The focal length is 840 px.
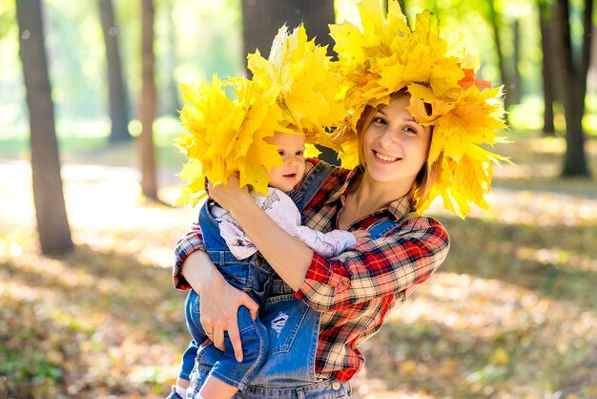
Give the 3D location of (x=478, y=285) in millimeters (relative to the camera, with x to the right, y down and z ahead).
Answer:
(2111, 1013, 9914)

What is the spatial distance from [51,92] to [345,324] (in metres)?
8.79

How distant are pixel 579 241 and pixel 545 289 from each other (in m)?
2.02

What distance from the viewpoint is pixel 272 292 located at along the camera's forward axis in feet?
9.70

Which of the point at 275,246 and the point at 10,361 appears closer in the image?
the point at 275,246

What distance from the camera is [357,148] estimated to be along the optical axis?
11.1 ft

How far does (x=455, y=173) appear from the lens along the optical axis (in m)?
3.15

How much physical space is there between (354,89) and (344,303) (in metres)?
0.84

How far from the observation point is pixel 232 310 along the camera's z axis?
9.21 ft

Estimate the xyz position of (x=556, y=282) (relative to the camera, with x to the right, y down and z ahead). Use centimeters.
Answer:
(301, 96, 987)

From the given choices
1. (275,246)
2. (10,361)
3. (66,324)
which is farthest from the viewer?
(66,324)

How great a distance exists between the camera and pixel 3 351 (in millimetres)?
6469

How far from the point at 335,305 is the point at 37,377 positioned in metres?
4.08

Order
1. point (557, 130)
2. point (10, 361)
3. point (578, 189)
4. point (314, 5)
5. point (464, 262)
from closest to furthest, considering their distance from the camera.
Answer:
point (314, 5) < point (10, 361) < point (464, 262) < point (578, 189) < point (557, 130)

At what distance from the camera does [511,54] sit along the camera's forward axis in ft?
140

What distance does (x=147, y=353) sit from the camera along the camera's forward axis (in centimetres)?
735

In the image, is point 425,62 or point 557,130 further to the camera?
point 557,130

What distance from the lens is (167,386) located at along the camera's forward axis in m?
6.46

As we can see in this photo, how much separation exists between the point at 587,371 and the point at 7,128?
4857 cm

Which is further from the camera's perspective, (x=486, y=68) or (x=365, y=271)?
(x=486, y=68)

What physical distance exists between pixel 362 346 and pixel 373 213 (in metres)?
5.16

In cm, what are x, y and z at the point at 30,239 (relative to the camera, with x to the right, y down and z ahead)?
(-383, 56, 1203)

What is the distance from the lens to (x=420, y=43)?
3029 millimetres
